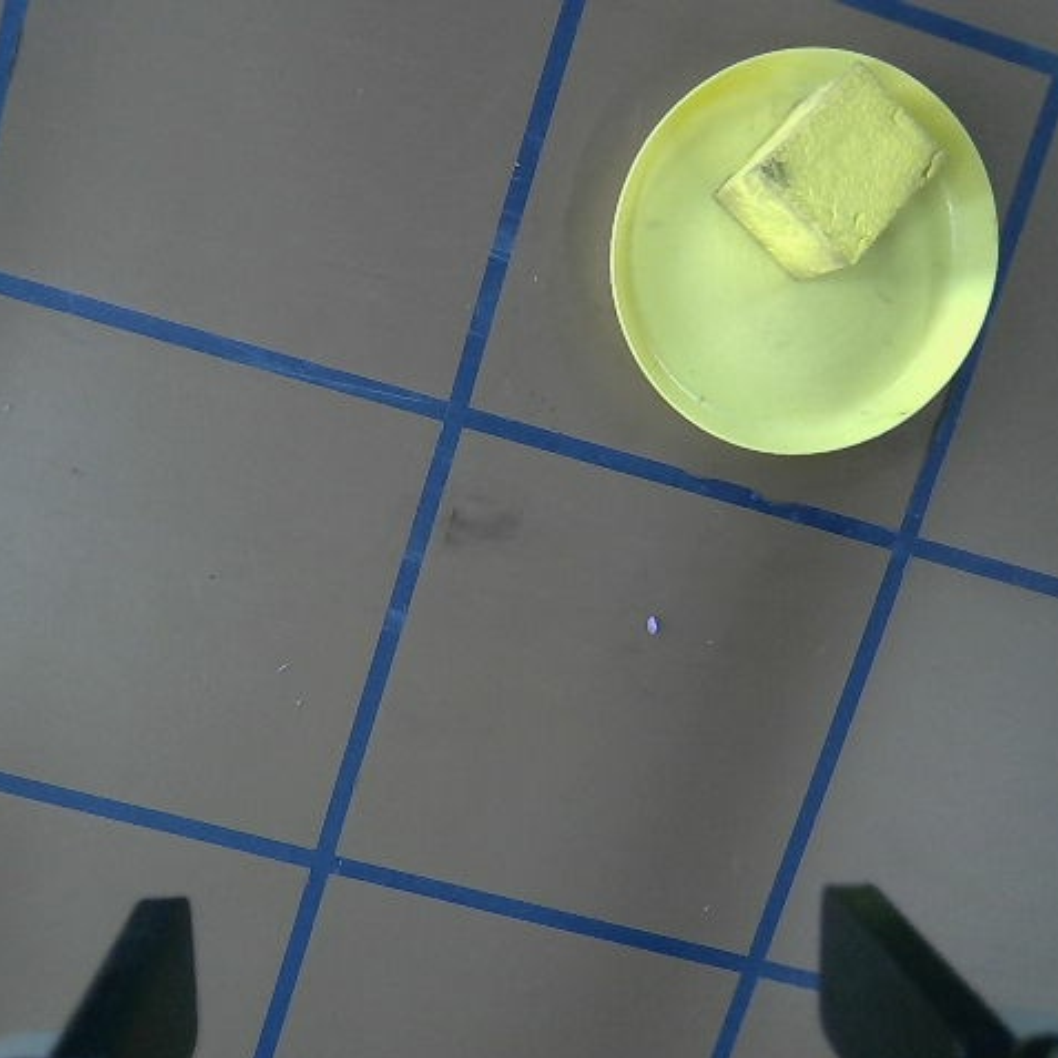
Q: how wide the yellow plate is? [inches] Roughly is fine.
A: 7
